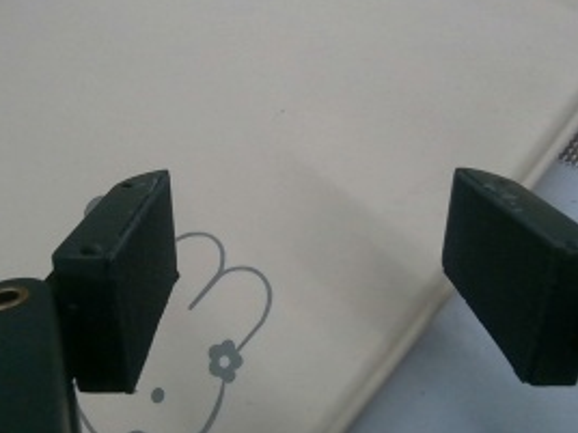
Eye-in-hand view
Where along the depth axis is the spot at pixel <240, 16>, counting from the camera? 208 millimetres
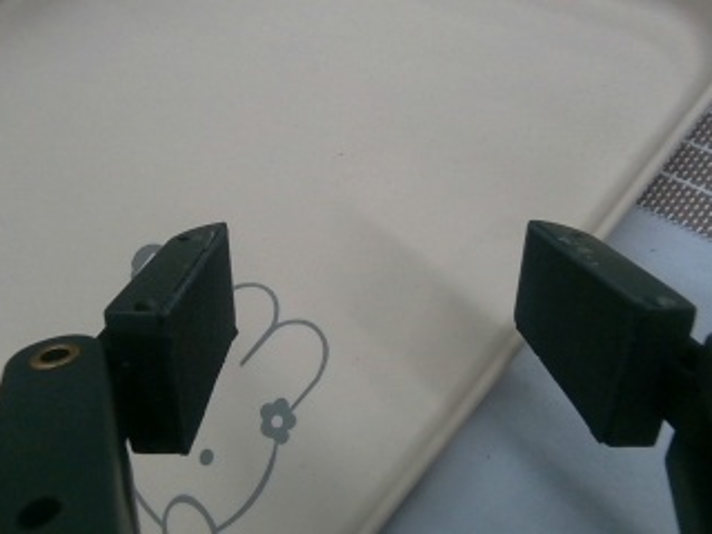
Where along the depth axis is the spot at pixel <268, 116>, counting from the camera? 191 millimetres
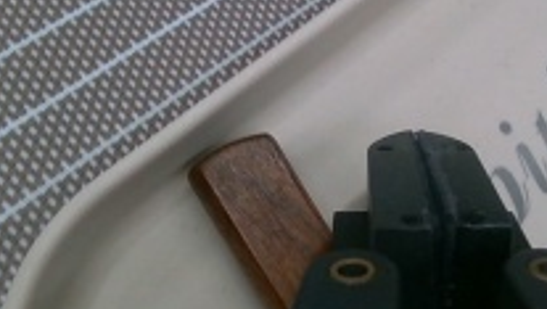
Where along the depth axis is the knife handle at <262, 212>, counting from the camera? 97 millimetres
